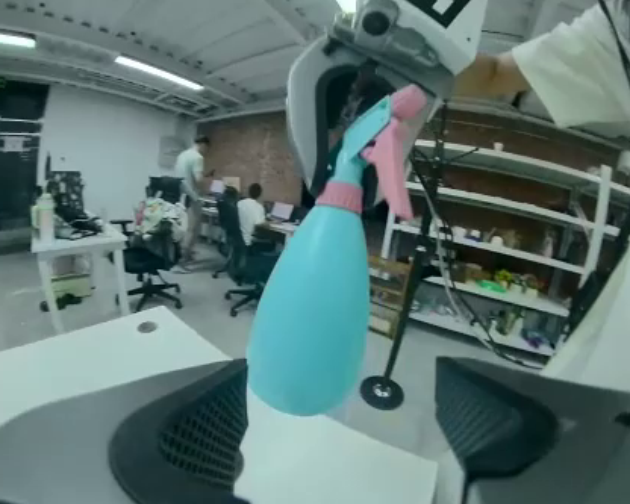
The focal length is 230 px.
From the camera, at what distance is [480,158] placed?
1.894 metres

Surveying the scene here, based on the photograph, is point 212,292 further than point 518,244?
Yes

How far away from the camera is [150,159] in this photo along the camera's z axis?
4137 millimetres

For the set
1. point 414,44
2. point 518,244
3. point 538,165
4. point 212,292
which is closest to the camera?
point 414,44

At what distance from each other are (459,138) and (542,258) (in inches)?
66.65

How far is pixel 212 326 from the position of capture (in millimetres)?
2006

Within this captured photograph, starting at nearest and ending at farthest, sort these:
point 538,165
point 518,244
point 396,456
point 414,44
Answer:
point 414,44 < point 396,456 < point 538,165 < point 518,244

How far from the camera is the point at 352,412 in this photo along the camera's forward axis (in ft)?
4.120

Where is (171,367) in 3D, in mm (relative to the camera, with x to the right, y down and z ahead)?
(-332, 261, 455)

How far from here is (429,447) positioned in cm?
97.1

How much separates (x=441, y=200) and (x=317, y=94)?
9.074 ft

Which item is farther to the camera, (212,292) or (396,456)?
(212,292)

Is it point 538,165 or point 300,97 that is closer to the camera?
point 300,97

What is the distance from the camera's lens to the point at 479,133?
2170 mm

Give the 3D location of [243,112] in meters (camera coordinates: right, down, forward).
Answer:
(-1.415, -2.642, 3.924)

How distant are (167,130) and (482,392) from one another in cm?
598.0

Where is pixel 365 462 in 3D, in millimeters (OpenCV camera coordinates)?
(76, 358, 300)

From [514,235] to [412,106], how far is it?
8.528 ft

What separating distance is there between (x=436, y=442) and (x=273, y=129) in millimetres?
4555

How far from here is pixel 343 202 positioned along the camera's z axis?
0.125m

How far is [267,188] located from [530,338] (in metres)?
4.312

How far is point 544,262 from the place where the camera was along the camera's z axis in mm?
1572

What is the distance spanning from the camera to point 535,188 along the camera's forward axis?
74.66 inches
